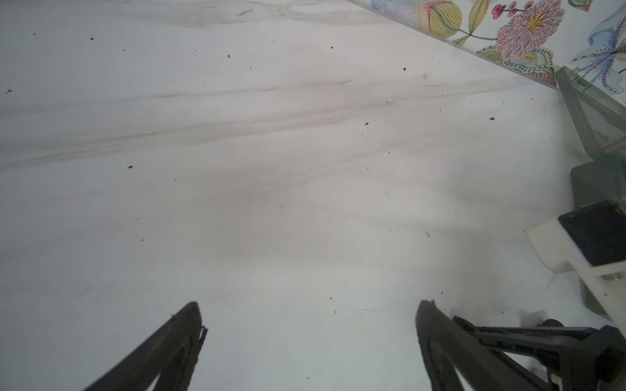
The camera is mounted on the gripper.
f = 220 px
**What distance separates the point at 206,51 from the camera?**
21.1 cm

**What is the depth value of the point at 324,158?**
21.4 cm

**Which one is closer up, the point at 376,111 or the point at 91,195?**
The point at 91,195

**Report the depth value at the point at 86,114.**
16.6 cm

